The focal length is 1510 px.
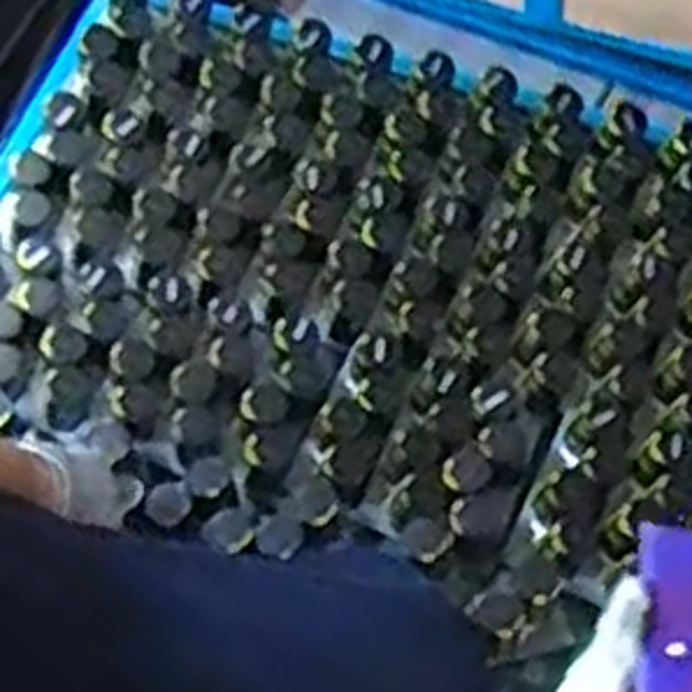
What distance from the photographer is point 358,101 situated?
1303mm

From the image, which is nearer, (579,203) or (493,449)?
(493,449)

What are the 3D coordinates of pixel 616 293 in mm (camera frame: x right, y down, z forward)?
(215, -42, 1194)

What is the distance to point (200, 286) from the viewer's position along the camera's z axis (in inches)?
48.18

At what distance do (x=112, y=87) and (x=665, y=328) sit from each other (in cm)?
51.8

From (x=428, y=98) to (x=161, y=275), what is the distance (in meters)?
0.276

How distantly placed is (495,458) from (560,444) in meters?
0.053

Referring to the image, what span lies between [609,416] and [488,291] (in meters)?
0.144

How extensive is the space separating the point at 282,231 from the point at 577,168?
0.812 ft

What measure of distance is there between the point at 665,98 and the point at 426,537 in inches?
17.84

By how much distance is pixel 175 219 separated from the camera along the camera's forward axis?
1.256m

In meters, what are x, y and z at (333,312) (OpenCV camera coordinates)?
(-0.010, -0.026, 1.204)

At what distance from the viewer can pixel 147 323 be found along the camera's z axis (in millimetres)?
1206

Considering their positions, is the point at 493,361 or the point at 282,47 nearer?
the point at 493,361

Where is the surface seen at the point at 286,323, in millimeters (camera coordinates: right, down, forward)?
(-46, -17, 1202)

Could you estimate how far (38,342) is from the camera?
3.954 ft

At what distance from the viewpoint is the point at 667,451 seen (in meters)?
1.121

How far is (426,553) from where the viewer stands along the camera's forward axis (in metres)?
1.085

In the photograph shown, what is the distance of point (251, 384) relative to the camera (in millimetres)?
1170

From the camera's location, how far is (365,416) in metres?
1.160

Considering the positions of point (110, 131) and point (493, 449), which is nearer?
point (493, 449)
